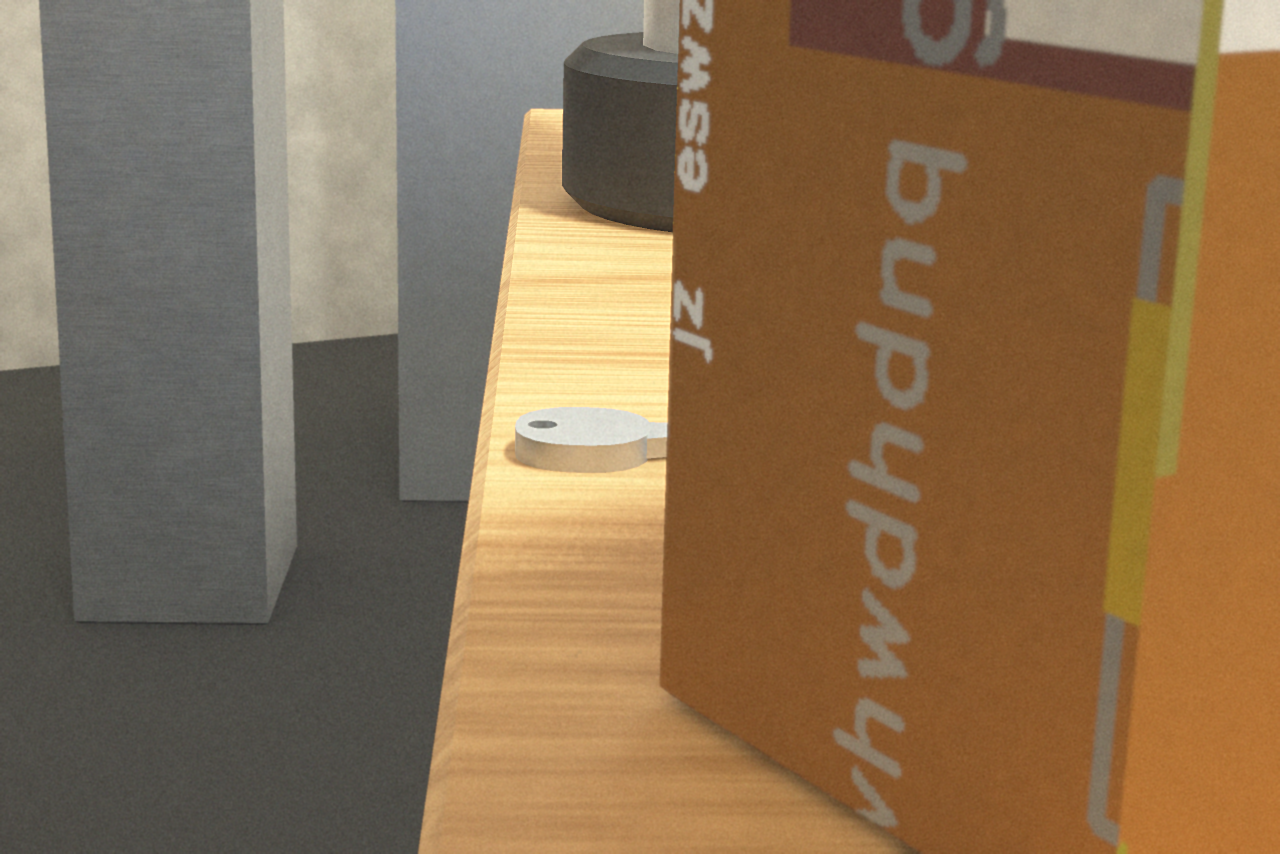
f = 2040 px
Q: How far is the spot at pixel column 607, row 380 away from the spot at pixel column 1254, row 273?
[A] 3.3 inches [B] 7.0 inches
A: [B]
Q: Distance from the spot at pixel column 387, row 791 to the spot at pixel column 712, row 423?
[A] 421.1 inches [B] 116.9 inches [C] 221.9 inches [D] 61.6 inches
A: [D]
Q: The spot at pixel column 607, row 380 vs the spot at pixel column 387, row 791: is the first one nearer the camera?
[A] Yes [B] No
A: [A]
Q: Could you estimate how far the spot at pixel column 812, row 155 is from the camera?
[A] 6.5 inches [B] 9.5 inches [C] 4.5 inches [D] 13.8 inches
A: [A]
